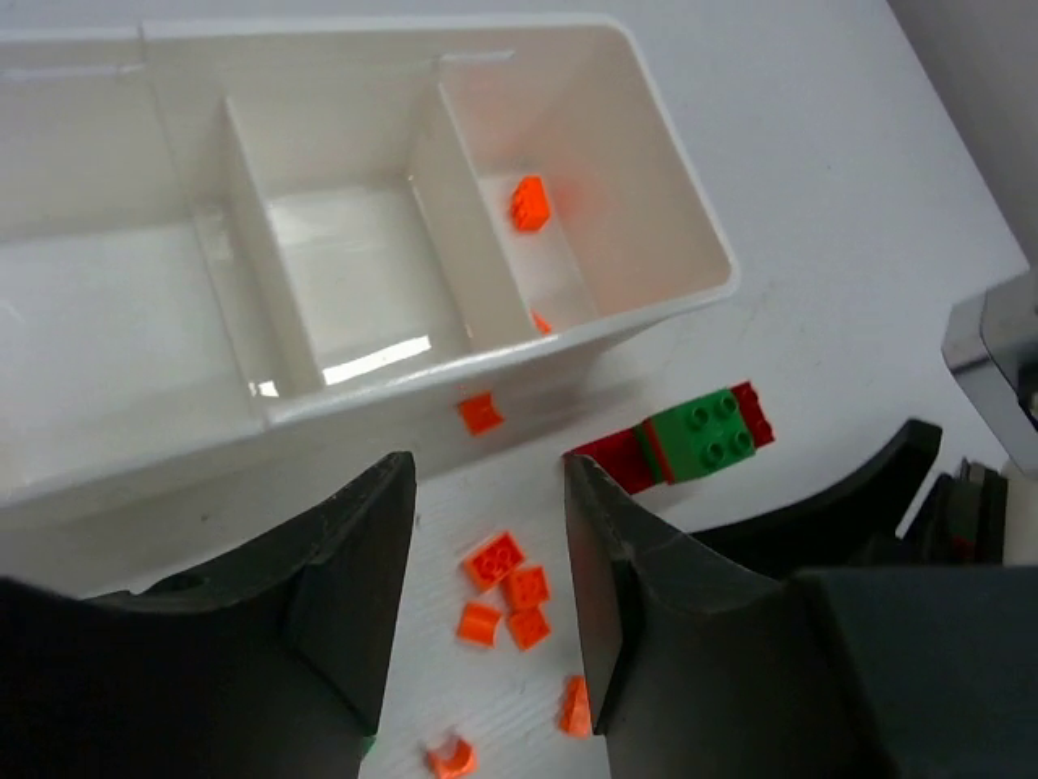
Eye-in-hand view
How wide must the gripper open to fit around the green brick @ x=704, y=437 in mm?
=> 35
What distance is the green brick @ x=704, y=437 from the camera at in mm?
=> 261
